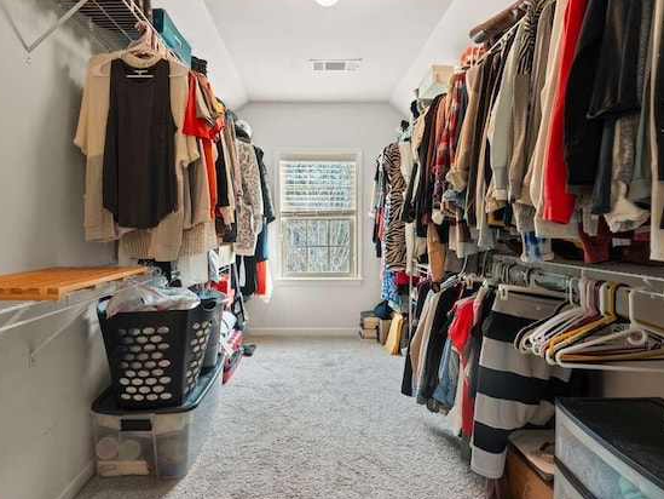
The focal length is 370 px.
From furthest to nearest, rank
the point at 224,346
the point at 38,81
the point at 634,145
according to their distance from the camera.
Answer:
the point at 224,346, the point at 38,81, the point at 634,145

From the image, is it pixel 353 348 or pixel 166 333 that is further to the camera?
pixel 353 348

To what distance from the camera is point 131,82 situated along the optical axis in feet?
4.57

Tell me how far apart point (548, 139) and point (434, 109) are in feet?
3.32

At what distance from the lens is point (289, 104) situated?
12.6ft

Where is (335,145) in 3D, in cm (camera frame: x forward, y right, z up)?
(390, 3, 109)

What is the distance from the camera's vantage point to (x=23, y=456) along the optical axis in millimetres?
1174

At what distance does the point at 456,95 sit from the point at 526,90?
0.51 m

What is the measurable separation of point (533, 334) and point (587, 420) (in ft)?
0.84

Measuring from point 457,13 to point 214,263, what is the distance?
2.13 m

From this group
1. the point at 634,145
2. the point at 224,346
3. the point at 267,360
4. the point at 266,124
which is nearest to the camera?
the point at 634,145

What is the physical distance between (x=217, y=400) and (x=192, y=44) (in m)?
2.24

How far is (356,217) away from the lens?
400cm

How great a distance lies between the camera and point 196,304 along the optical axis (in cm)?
159

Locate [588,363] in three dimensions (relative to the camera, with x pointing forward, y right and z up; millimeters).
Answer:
(1049, 688, -307)

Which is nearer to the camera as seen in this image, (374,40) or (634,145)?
(634,145)

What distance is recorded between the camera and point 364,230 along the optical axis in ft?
13.1

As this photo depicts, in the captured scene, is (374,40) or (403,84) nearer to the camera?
(374,40)

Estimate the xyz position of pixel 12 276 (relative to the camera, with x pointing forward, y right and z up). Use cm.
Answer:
(106, -96, -8)

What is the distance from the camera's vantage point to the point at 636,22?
750 millimetres

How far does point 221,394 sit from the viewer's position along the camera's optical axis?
2.45 m

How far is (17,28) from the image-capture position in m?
1.14

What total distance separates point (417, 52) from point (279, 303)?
8.63ft
